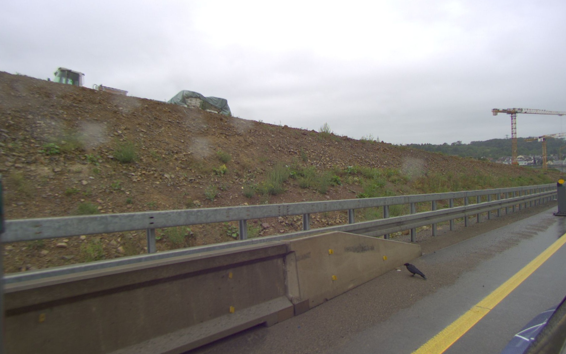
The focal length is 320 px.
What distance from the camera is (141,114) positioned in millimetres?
12178

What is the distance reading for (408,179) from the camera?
19.7 metres

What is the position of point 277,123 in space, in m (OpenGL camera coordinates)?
(-0.36, 3.20, -19.68)

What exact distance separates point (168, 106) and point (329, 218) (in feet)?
29.5

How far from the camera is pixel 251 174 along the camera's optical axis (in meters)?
12.2

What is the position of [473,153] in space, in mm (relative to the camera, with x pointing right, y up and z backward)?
(23738, 2773, -40287)

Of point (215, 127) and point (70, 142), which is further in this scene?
point (215, 127)

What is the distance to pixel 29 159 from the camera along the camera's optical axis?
7479 millimetres

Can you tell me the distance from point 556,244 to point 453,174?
846 inches

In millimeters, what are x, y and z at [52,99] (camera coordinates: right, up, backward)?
(-7628, 2466, -10216)

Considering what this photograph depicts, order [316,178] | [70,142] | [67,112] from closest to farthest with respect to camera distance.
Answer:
1. [70,142]
2. [67,112]
3. [316,178]

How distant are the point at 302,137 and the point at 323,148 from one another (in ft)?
4.50

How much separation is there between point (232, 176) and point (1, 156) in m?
6.33

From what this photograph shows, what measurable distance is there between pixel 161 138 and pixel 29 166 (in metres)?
4.48

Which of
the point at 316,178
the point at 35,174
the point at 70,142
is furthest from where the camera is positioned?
the point at 316,178

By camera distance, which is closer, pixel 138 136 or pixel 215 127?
pixel 138 136

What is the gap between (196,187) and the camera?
9449 millimetres

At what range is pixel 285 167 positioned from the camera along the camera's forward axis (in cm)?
1233

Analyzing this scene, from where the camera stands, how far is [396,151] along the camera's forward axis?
2570cm

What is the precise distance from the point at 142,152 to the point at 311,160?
333 inches

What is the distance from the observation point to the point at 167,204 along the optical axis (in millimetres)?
8013

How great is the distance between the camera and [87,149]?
891cm
